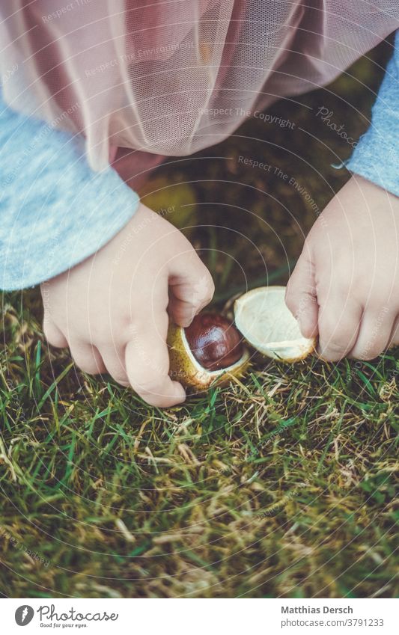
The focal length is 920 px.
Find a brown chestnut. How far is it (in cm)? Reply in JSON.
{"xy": [214, 341], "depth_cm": 38.3}
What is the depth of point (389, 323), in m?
0.375
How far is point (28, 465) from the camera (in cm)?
38.0
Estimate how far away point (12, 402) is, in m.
0.390
